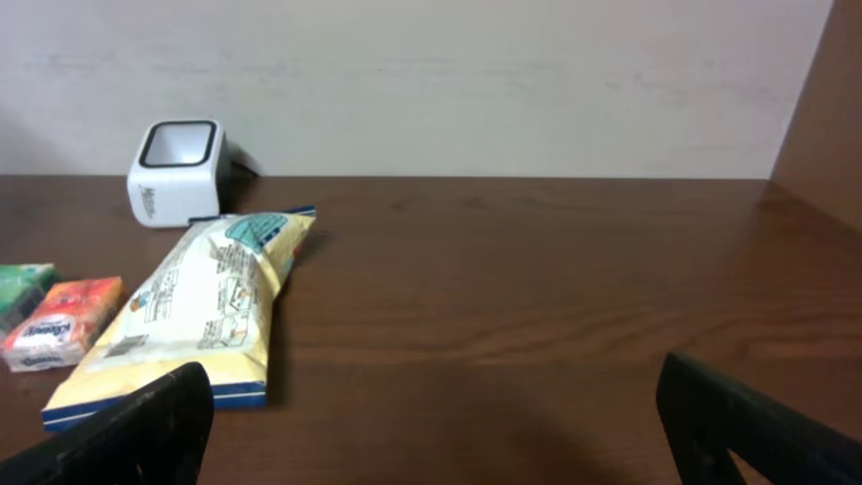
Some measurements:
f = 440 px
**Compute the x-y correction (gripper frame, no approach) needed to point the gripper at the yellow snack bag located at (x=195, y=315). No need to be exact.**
0.16 m left / 0.10 m down

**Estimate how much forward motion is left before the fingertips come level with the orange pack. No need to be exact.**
0.16 m

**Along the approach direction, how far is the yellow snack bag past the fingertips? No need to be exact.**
0.18 m

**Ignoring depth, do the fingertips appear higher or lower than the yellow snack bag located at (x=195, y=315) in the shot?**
lower

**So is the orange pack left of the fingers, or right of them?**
left

